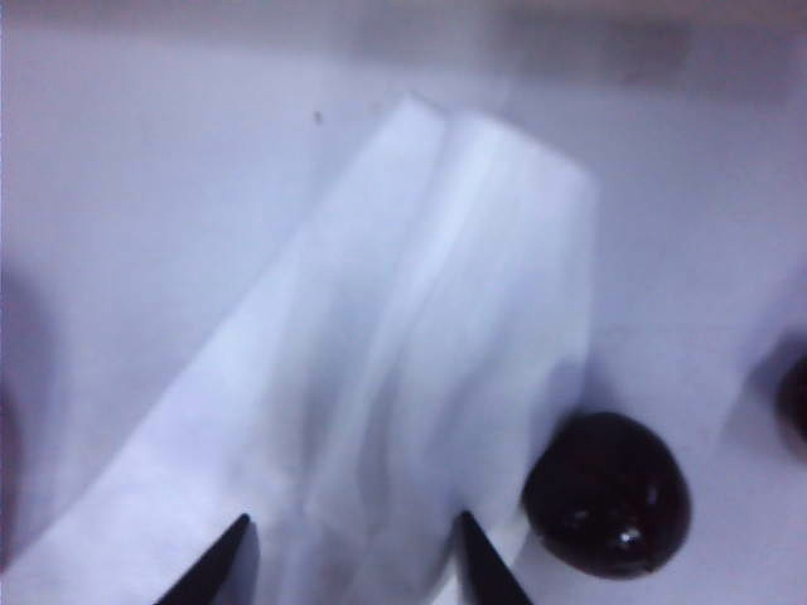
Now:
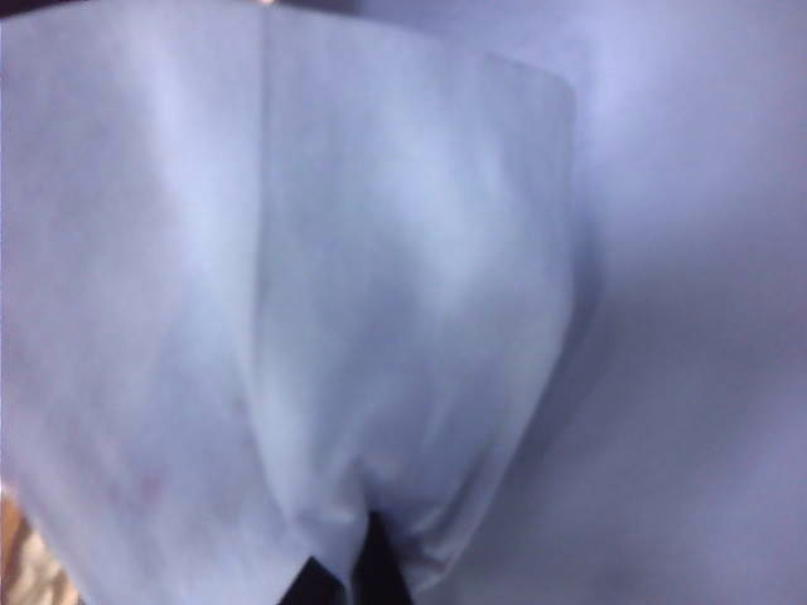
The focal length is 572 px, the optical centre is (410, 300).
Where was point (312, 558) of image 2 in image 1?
on the gripper
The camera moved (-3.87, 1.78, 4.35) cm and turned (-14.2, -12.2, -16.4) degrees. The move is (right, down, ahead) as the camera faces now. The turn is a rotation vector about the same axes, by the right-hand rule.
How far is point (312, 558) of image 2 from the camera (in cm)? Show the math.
Same point in image 1: it moves with the camera, so can't triangulate
Depth ≈ 8.3 cm
